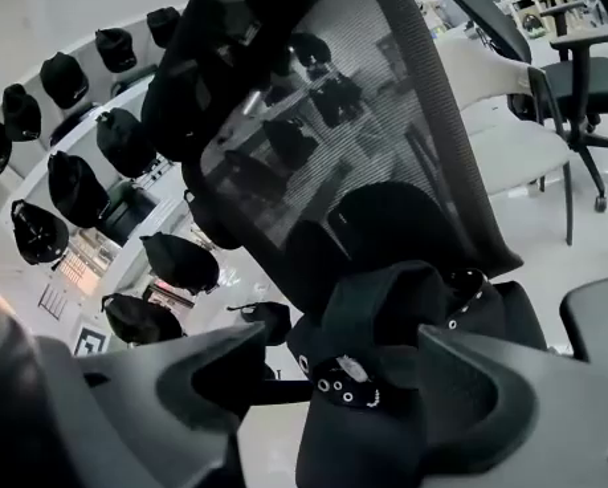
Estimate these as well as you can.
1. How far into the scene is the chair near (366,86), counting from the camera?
18.6 centimetres
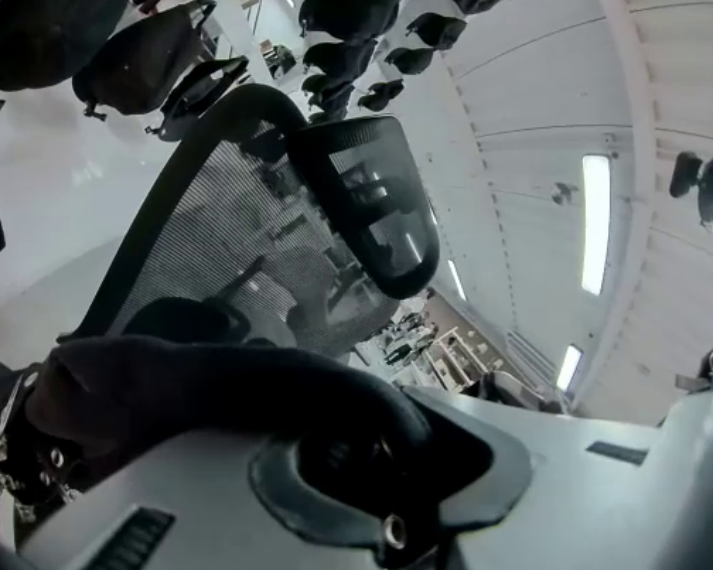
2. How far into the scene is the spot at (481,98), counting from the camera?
158.2 centimetres
